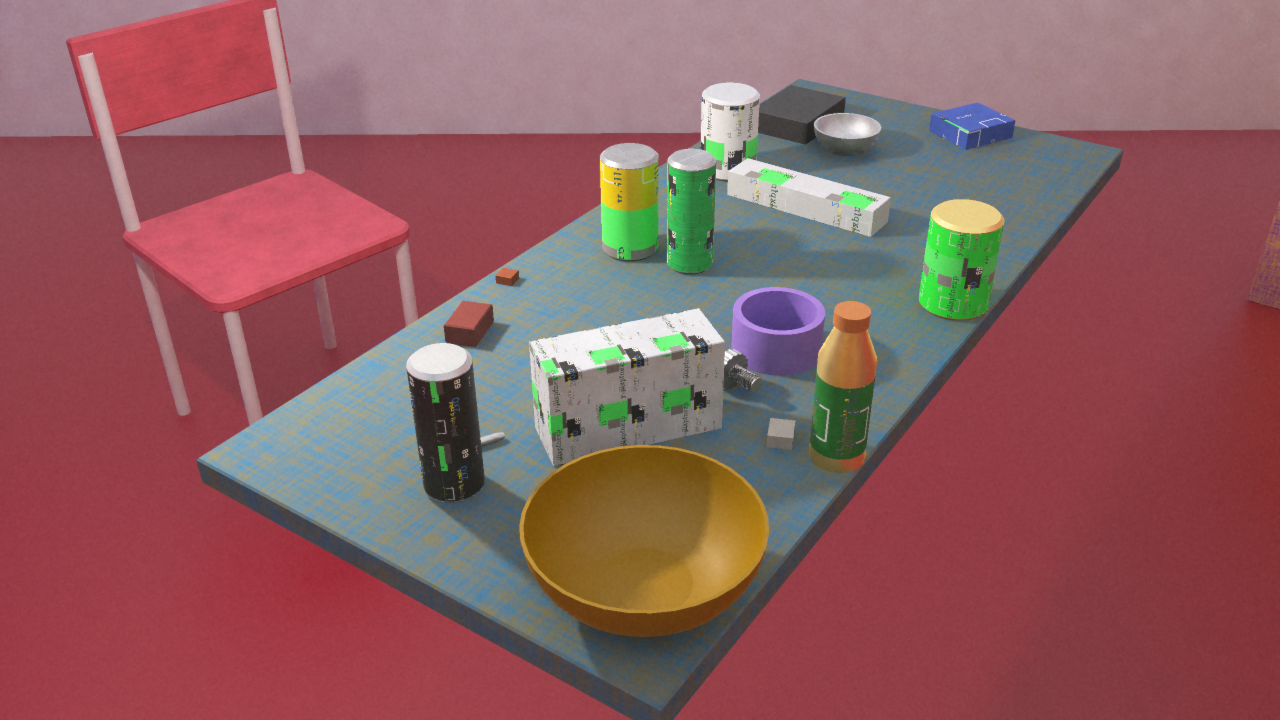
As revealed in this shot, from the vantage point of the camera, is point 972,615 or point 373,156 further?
point 373,156

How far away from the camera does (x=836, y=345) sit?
97.1 cm

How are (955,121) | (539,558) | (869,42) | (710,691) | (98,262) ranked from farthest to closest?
(869,42) > (98,262) > (710,691) > (955,121) > (539,558)

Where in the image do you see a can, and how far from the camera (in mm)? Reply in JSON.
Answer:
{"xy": [446, 421], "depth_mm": 947}

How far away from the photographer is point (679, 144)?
3.831 meters

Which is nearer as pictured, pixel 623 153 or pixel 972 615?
pixel 623 153

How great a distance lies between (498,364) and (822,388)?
0.350m

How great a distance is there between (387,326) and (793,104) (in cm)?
153.0

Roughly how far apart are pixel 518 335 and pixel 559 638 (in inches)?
16.77

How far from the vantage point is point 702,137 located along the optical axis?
59.82 inches

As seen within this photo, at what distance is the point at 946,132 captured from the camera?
1632 millimetres

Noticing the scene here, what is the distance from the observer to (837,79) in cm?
380.7

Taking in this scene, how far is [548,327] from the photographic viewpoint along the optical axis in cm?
123.4

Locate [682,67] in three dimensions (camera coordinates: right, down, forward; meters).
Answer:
(0.138, -0.949, 3.786)

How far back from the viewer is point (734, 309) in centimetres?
116.9

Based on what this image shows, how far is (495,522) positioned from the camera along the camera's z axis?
979 mm

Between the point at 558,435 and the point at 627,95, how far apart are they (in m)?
2.969

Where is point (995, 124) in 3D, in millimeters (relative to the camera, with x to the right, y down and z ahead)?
(491, -325, 1613)
